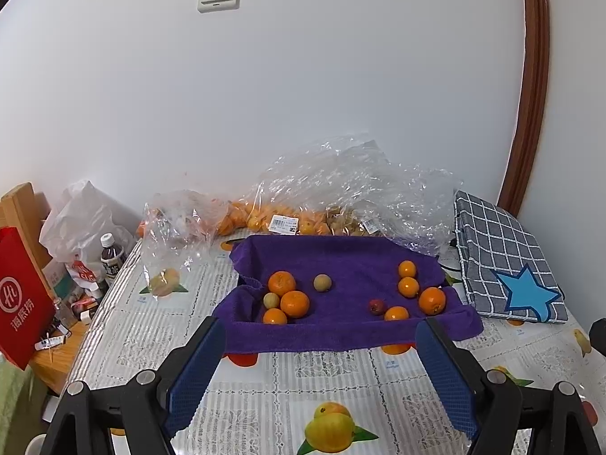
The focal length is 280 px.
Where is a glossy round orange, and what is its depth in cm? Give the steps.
Location: (294, 304)
Opposite edges: (281, 299), (308, 308)
Size in pixels = √((308 - 281)² + (308 - 299)²) = 28 px
Actual size ≈ 3.9 cm
Distance from the camera = focal length × actual size / size in pixels = 280 × 3.9 / 28 = 39.0 cm
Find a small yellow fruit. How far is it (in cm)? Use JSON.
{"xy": [321, 283], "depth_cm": 41.7}
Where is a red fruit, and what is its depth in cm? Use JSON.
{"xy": [376, 306], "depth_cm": 38.3}
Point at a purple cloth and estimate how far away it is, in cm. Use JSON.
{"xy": [361, 265], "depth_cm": 48.5}
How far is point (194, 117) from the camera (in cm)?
51.6
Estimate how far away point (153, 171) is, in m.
0.563
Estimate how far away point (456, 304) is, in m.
0.376
